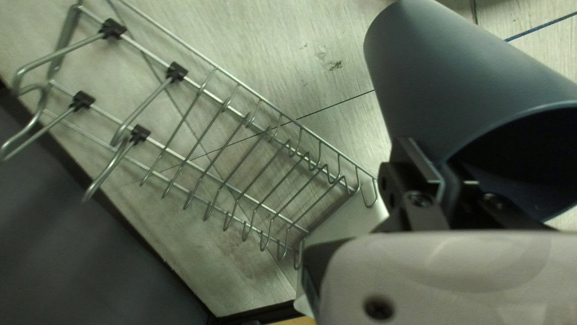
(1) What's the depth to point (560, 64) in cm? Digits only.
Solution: 31.8
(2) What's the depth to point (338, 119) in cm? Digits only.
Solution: 35.7
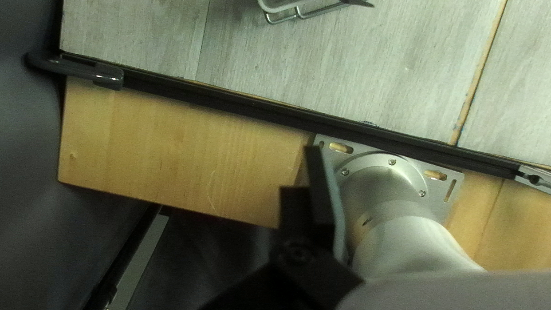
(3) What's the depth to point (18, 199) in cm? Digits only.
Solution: 49.7
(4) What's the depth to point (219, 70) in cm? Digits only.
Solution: 54.8
